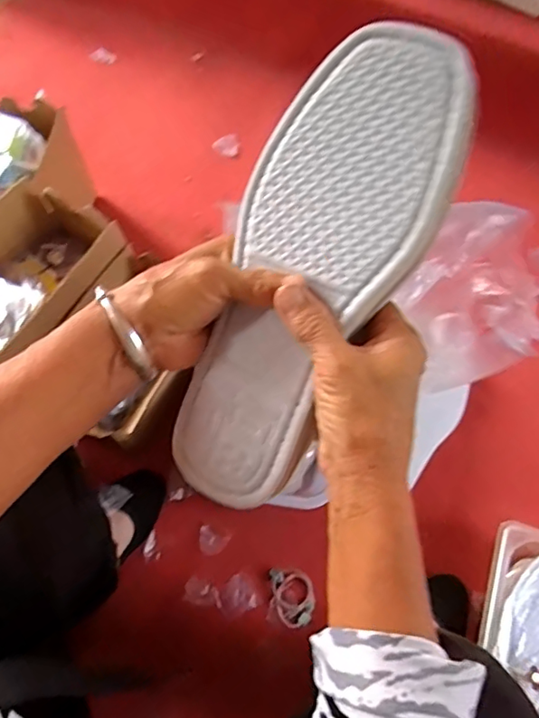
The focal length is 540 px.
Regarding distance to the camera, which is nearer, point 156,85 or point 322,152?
point 322,152

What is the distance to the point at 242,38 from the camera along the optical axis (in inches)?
43.62

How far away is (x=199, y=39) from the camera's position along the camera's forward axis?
112.4 centimetres

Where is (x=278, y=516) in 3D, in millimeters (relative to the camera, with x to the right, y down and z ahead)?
(13, 216, 737)

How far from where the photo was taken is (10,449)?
0.970 ft

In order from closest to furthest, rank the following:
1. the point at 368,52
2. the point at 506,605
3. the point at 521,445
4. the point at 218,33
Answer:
the point at 368,52, the point at 506,605, the point at 521,445, the point at 218,33

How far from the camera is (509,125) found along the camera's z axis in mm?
1001

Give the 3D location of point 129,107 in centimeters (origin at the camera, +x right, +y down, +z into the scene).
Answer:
(-28.8, -51.9, 111.1)

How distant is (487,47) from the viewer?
0.97 m

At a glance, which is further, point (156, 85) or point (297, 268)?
point (156, 85)

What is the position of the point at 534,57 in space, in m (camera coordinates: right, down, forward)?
(0.468, -0.531, 0.949)

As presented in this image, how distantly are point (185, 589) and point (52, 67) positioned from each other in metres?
1.02

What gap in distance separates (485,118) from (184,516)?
0.89 meters

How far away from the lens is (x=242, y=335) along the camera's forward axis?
0.32 m

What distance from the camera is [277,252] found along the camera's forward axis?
0.31 m

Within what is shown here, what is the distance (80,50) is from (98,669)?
112.0 cm

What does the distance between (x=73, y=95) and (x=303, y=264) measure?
1011mm

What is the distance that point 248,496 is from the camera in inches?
12.67

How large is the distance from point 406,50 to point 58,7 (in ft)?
3.83

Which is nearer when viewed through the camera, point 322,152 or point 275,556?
point 322,152

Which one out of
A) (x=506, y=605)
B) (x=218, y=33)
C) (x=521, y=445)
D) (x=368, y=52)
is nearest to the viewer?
(x=368, y=52)

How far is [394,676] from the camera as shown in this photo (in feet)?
0.78

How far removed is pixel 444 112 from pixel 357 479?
18.7 cm
